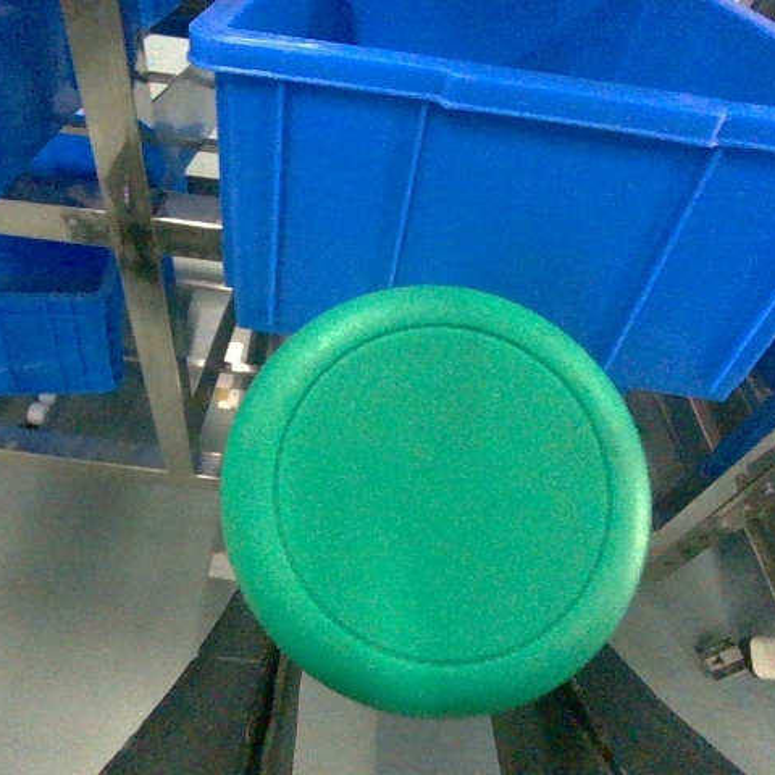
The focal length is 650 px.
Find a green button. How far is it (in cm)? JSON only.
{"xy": [435, 502], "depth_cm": 6.5}
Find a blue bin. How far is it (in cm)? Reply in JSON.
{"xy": [528, 194], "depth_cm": 31.7}
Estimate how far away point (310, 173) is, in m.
0.326
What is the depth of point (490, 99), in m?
0.280
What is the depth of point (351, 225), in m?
0.342
